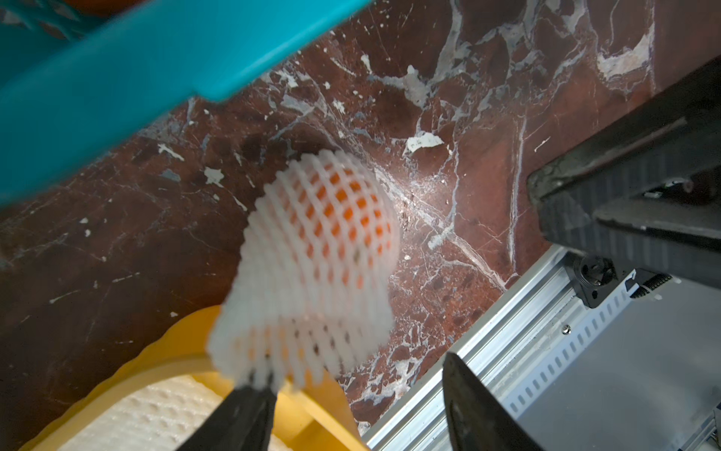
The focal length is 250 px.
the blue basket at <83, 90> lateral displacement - Left 4 centimetres.
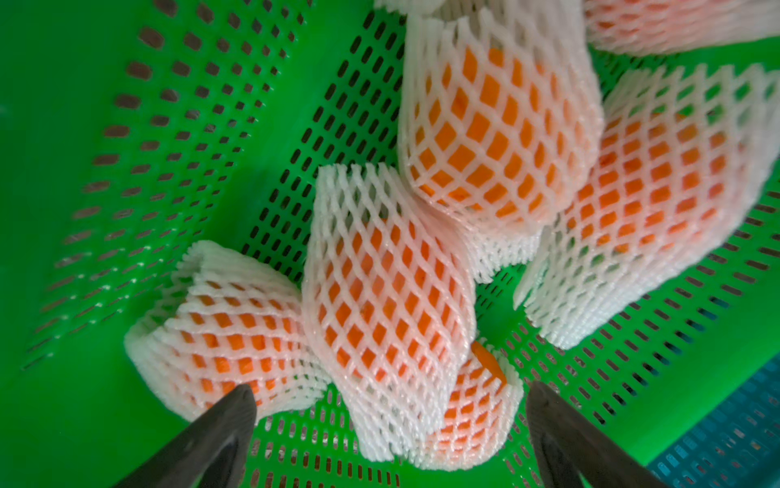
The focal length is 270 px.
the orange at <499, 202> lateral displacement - Right 4 centimetres.
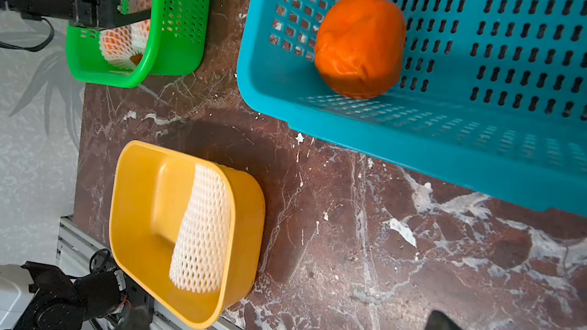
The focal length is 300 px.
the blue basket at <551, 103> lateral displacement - Right 18 centimetres.
